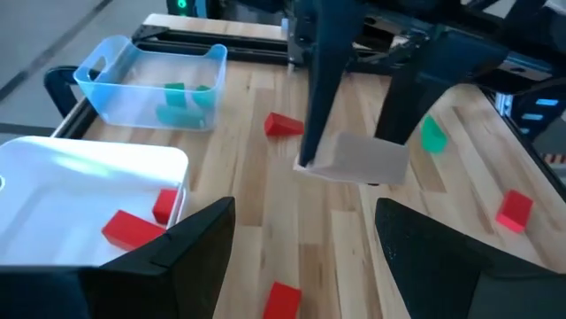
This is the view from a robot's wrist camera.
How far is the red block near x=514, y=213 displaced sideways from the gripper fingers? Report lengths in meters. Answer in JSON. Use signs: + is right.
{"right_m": 0.301}
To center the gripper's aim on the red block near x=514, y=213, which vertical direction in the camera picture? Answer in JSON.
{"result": "down"}
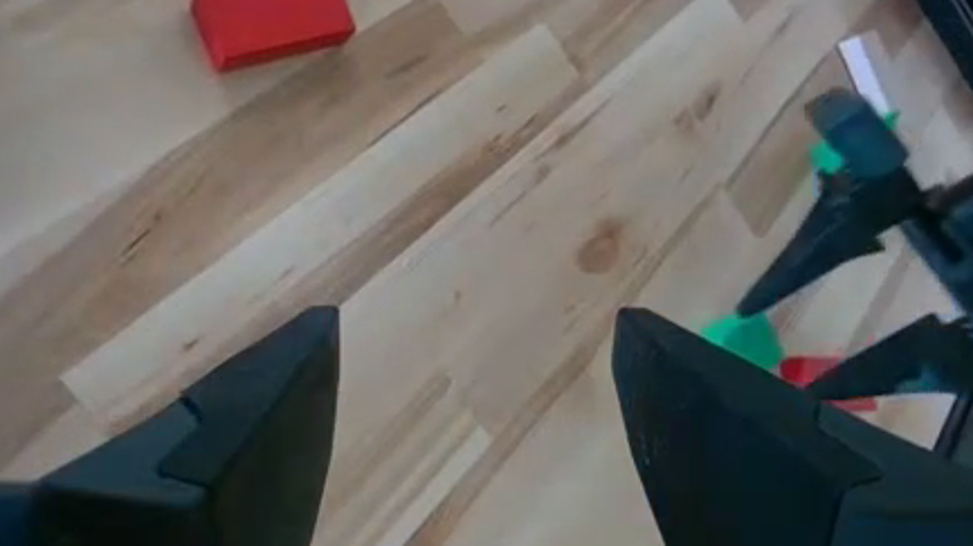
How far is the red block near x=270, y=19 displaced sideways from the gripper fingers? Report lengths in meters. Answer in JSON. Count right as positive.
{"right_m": -0.073}
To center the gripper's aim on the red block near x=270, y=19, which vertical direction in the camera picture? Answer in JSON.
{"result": "up"}
